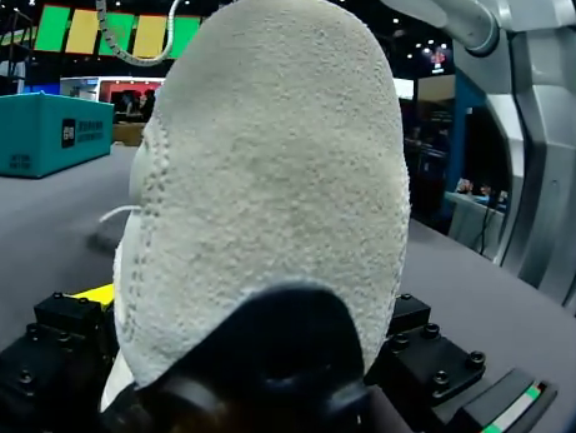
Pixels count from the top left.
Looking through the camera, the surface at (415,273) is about 0.221 m away.
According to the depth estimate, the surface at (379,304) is 0.057 m from the camera.
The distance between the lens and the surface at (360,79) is 0.056 m.
